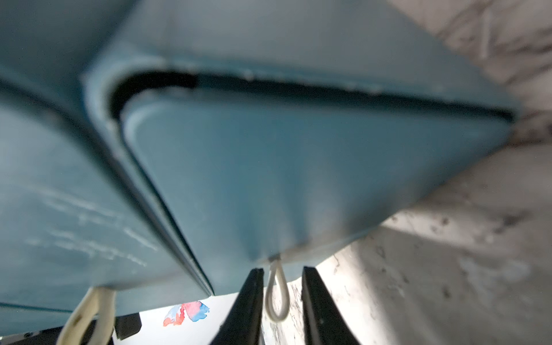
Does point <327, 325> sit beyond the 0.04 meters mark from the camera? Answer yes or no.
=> Yes.
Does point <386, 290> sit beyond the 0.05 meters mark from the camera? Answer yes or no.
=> Yes.
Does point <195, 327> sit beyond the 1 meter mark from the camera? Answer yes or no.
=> No.
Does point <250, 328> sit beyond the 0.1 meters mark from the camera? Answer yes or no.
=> No.
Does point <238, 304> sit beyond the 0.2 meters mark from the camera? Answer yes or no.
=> No.
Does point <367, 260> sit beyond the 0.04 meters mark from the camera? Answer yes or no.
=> Yes.
